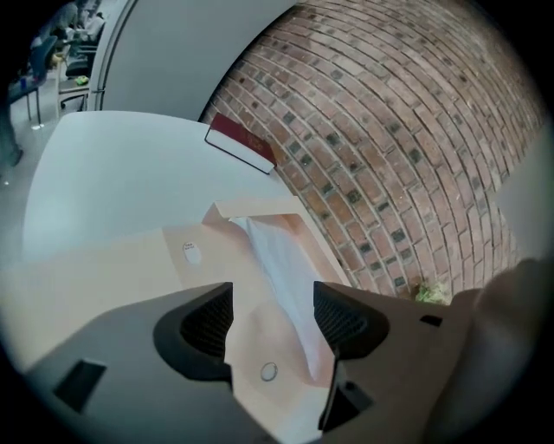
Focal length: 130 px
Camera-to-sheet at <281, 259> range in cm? 26.7 cm
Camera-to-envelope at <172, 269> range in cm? 13.2 cm
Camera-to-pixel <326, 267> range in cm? 32.0 cm
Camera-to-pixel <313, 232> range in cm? 32.4 cm
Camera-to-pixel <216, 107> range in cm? 60.0 cm
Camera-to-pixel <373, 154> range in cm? 34.7 cm
